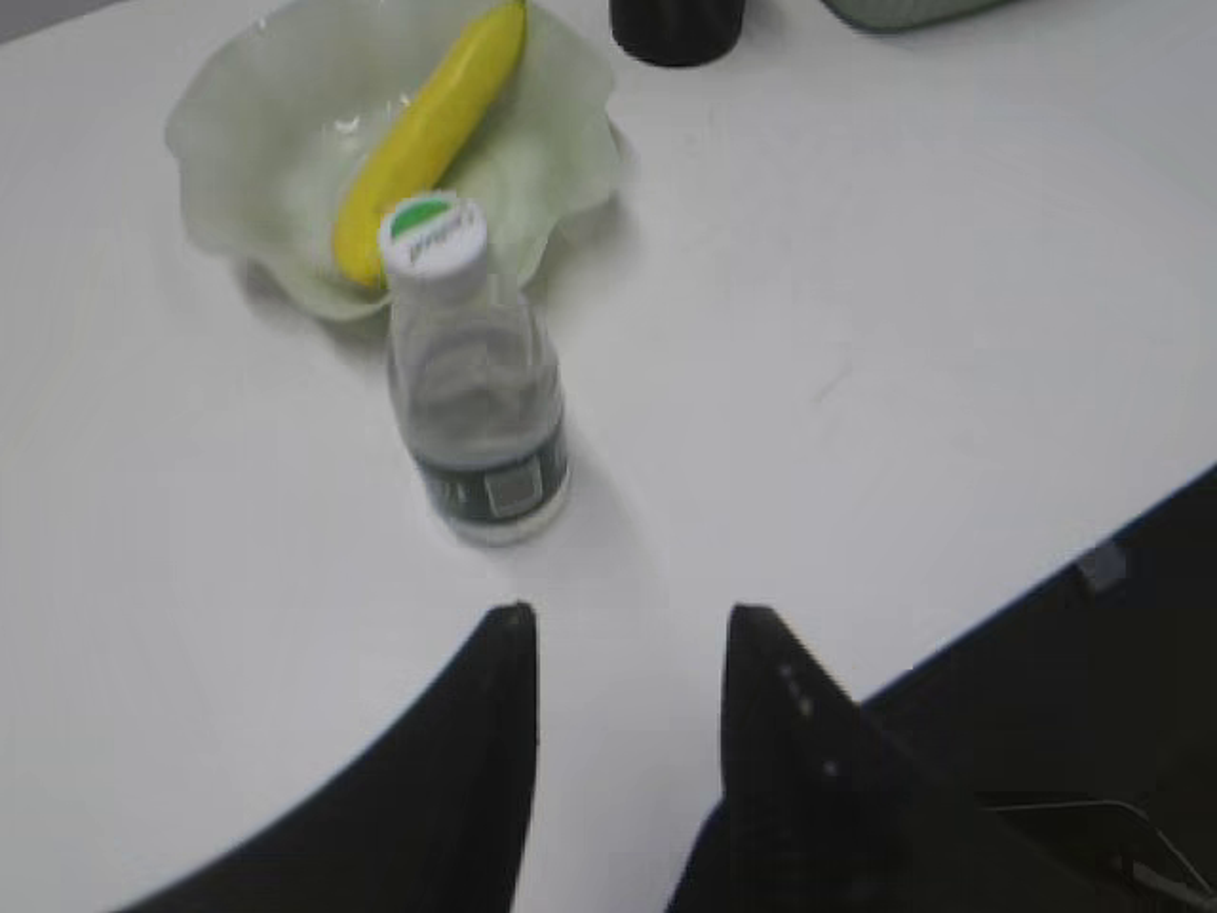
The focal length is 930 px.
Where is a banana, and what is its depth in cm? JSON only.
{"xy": [434, 124], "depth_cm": 45.3}
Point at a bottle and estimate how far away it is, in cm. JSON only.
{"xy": [472, 381], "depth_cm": 28.9}
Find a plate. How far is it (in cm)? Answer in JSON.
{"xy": [227, 132], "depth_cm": 44.9}
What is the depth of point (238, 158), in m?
0.452
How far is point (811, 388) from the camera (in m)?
0.424
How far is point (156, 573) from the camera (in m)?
0.382
